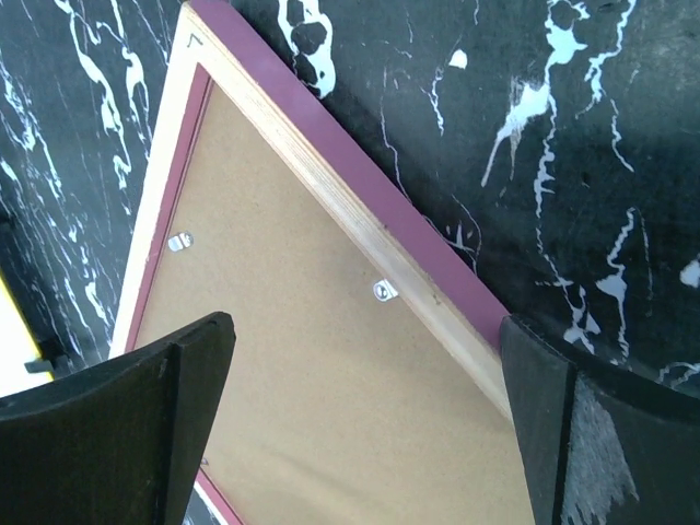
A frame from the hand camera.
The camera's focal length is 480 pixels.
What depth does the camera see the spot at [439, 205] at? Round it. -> 16 cm
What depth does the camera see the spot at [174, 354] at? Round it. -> 11 cm
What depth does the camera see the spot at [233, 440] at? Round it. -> 35 cm
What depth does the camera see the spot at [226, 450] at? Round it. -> 36 cm
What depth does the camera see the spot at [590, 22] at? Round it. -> 12 cm
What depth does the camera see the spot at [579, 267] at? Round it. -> 14 cm
